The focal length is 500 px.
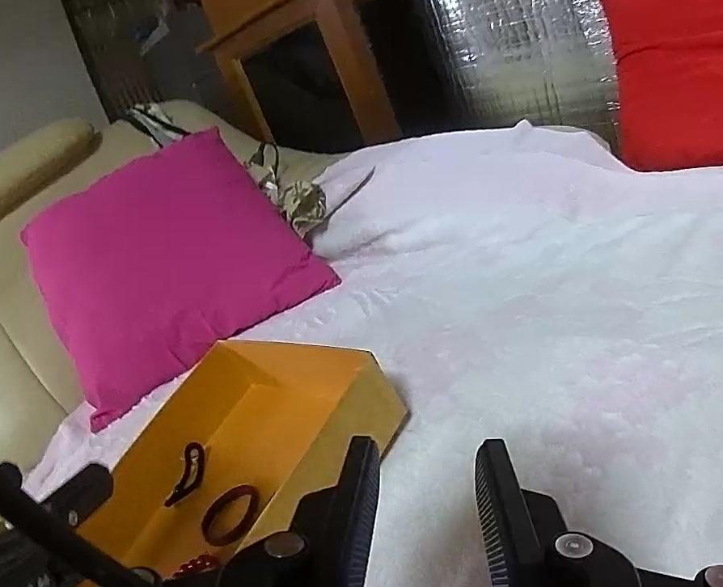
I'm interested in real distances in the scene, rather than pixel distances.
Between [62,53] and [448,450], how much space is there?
15.601ft

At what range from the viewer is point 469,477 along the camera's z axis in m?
0.298

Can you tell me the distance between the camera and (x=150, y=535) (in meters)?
0.370

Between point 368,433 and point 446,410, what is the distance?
0.226 ft

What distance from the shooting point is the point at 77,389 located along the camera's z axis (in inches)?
25.53

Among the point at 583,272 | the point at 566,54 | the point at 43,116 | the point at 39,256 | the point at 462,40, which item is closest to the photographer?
the point at 583,272

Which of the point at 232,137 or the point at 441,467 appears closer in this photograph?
the point at 441,467

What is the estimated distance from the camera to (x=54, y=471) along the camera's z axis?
560 mm

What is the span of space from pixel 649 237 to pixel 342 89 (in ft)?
2.453

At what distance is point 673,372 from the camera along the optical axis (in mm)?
286

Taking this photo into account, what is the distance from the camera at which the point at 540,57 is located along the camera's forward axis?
0.912 metres

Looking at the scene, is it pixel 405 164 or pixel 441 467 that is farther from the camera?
pixel 405 164

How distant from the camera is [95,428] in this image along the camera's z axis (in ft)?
1.941

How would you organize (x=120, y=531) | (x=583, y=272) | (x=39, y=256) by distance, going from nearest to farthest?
(x=120, y=531), (x=583, y=272), (x=39, y=256)

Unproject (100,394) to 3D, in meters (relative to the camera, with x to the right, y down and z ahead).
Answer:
(-0.346, 0.125, 0.581)

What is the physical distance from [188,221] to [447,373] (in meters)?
0.440

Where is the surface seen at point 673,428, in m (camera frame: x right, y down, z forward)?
(0.188, 0.081, 0.252)

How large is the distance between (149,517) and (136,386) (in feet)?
0.788

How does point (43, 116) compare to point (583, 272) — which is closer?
point (583, 272)

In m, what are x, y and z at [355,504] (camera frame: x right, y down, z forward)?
(-0.002, 0.043, 0.096)

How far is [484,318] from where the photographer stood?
1.448 ft

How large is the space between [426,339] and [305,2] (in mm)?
798

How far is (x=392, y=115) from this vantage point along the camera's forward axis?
1003 mm
